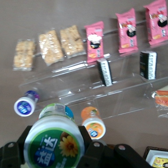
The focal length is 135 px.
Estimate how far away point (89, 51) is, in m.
0.43
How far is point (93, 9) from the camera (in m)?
0.46
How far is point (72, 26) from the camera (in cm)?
45.5
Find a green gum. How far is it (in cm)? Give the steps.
Location: (54, 141)
Edges: (27, 135), (81, 135)
Span in the image = 81 - 27 = 54 px
True span ≈ 4.8 cm
Distance from the camera = focal length · true span / span in the image = 135 · 4.8 / 54 = 12.0 cm
